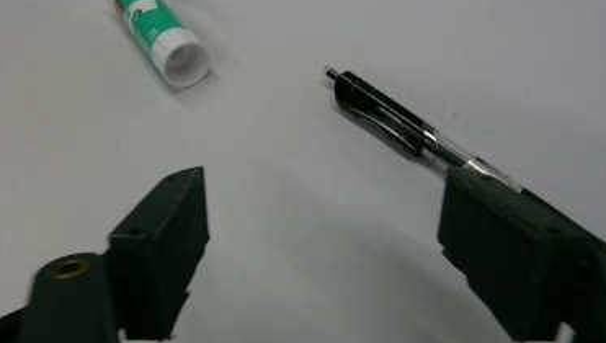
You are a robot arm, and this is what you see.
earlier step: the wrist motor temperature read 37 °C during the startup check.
does the point at (x=206, y=41) sit closer to the lens than the black pen seen at (x=402, y=123) does
Answer yes or no.
no
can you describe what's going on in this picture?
two black gripper jaws are open over a plain whitish-grey surface. a black click pen with a clear section lies on the right, partly behind the right jaw. a green and white tube that looks like a glue stick is at the upper left, cut off by the top edge.
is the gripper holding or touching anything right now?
no, nothing between the jaws
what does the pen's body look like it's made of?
mostly plastic
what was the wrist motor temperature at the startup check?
the wrist motor read 37 °C at the startup check.
